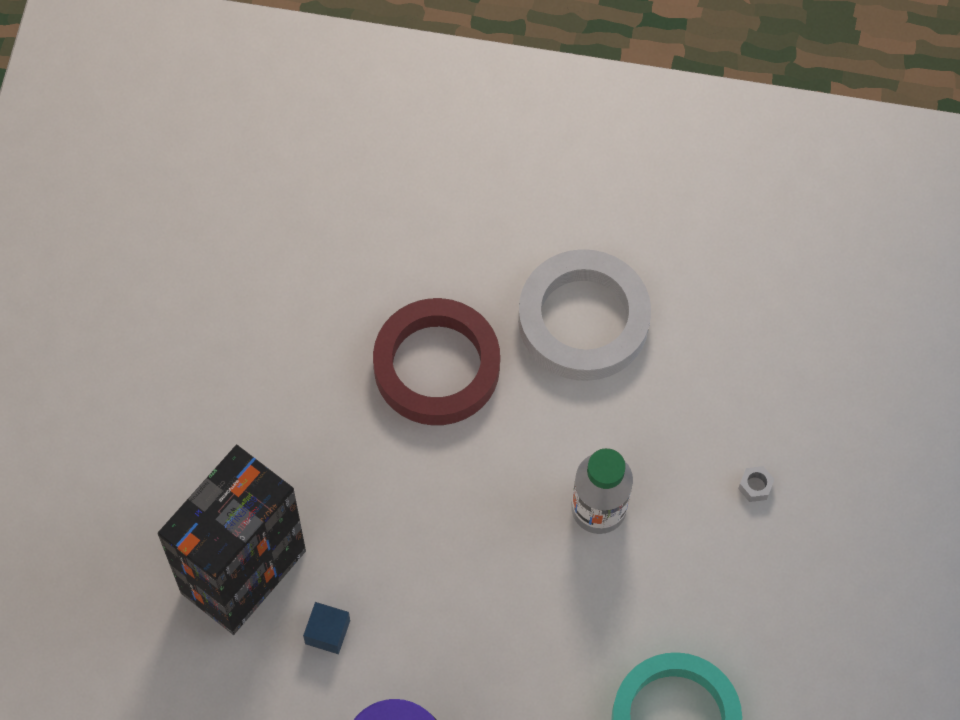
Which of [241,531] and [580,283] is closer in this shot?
[241,531]

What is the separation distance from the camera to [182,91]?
1.988 m

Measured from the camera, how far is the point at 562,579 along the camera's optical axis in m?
1.811

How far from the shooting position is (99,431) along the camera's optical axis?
1858 millimetres

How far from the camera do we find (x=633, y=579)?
181.2 centimetres

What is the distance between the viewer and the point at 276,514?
66.09 inches

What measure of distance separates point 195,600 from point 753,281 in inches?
22.02

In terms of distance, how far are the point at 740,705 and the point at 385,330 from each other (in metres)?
0.436

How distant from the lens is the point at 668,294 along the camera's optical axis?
75.37 inches

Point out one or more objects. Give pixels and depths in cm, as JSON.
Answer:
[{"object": "box", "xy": [234, 539], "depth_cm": 165.5}]

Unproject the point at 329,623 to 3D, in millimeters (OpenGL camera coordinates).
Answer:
(-122, -213, -1767)

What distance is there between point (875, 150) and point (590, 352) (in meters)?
0.338

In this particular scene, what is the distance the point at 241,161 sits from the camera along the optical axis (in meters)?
1.961

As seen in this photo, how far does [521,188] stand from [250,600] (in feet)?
1.488

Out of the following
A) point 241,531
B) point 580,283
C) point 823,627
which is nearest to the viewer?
point 241,531

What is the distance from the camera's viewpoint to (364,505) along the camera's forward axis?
1834 millimetres

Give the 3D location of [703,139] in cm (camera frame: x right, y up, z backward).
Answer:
(20.2, 19.9, -197.5)

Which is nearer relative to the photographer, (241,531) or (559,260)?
(241,531)
